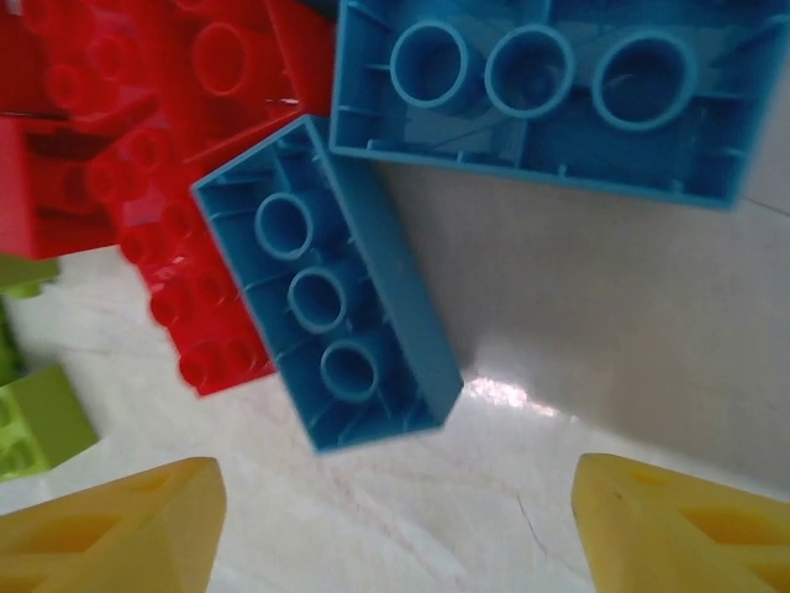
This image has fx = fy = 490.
1. Give me the fingertip distance to the upturned blue lego near column 327, row 309.
1.5 inches
